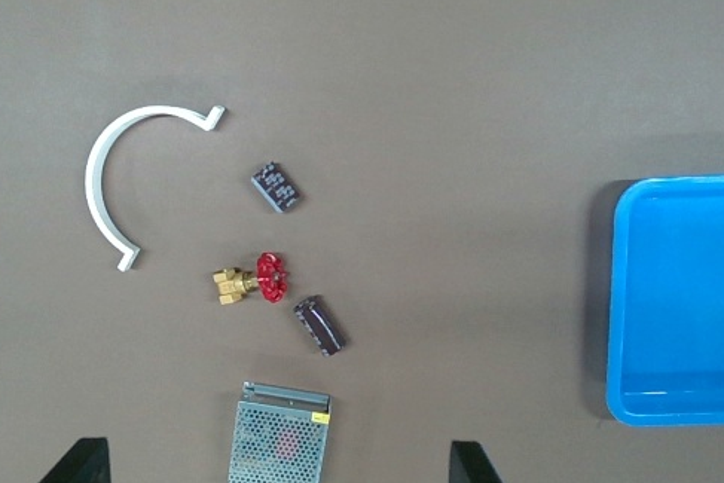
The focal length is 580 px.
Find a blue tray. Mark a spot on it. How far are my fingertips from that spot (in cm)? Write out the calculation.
Where the fingertips would meet: pixel (279, 472), depth ≈ 16.4 cm
Blue tray: pixel (699, 251), depth ≈ 60.7 cm
Ahead = object depth - fingertip depth = 60.7 - 16.4 = 44.3 cm
Right of the fingertips ≈ 41.8 cm
Down from the fingertips ≈ -6.5 cm
Total distance = √(ahead² + right² + down²) = √(44.3² + 41.8² + (-6.5)²) = 61.3 cm
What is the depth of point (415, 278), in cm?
62.2
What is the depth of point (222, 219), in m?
0.62
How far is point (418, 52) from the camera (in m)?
0.58
